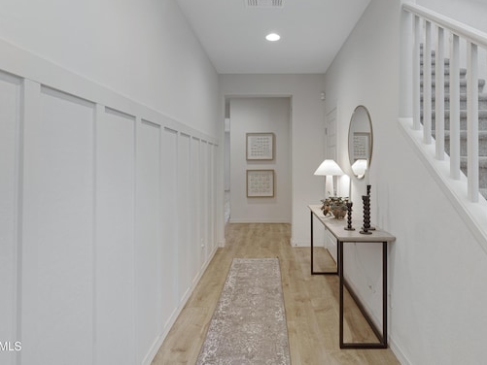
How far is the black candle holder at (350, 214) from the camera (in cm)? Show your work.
Opposite edges: (347, 201), (350, 231)
Physical span ≈ 22.6 cm
Span in pixels = √((350 - 347)² + (231 - 201)²) = 30 px
Focal length ≈ 350 px
Distance from the camera = focal length · physical span / span in pixels = 350 · 22.6 / 30 = 263.7 cm
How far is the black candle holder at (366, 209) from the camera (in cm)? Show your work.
Opposite edges: (369, 184), (366, 234)
Physical span ≈ 35.8 cm
Span in pixels = √((369 - 366)² + (234 - 184)²) = 50 px
Distance from the camera = focal length · physical span / span in pixels = 350 · 35.8 / 50 = 250.6 cm
